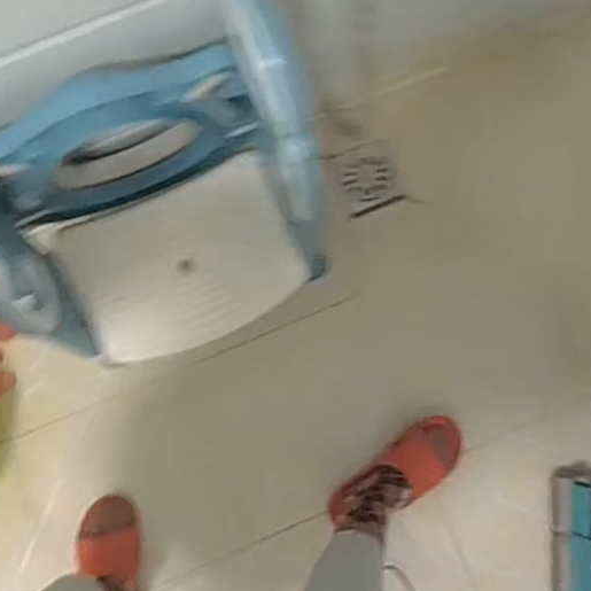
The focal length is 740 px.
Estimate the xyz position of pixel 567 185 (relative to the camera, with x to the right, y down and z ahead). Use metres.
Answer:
(0.396, -0.161, 1.062)

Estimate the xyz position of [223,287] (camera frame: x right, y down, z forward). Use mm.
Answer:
(-95, -12, 984)

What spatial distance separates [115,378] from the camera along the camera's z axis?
1.15 m

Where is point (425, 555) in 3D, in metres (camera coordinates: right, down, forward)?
(0.199, 0.396, 1.129)

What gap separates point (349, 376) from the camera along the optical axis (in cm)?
117.4

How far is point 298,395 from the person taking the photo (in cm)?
117.5

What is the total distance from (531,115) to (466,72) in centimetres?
12.3

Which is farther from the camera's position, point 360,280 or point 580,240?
point 360,280

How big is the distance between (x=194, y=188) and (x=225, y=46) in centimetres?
27.7

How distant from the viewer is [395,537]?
1.13 meters

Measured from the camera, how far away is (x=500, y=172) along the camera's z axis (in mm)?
1117

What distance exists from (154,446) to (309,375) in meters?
0.27

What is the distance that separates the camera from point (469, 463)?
115.2 centimetres

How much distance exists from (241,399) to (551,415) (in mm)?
484

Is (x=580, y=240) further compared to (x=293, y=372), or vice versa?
(x=293, y=372)

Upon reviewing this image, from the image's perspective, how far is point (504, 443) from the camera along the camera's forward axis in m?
1.14

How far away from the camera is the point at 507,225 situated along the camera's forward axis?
1.11 metres

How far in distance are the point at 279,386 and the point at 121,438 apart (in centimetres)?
25.9

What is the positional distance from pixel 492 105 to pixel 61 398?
798mm

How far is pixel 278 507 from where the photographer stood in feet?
3.79
